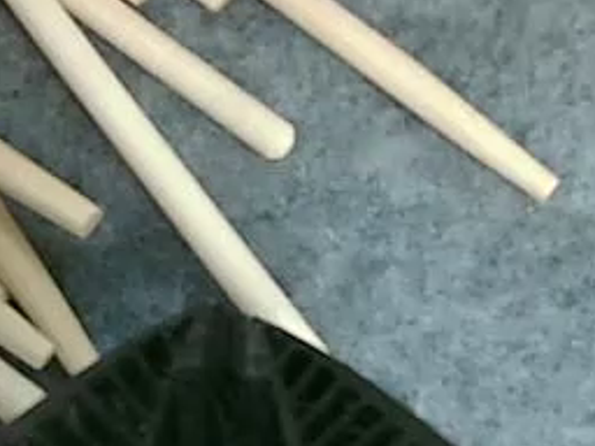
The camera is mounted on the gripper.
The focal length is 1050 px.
| depth at the spot at pixel [335, 444] | 105 mm |
| 3D dist the spot at pixel [335, 444] to the spot at pixel [519, 10] | 67 mm |
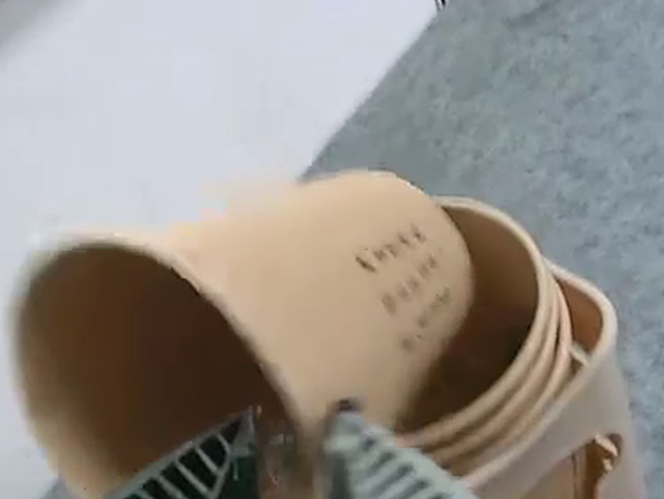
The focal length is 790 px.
| depth at the basket near [594, 466] | 230 mm |
| 3D dist the spot at pixel [71, 39] to the basket near [594, 466] | 355 mm |
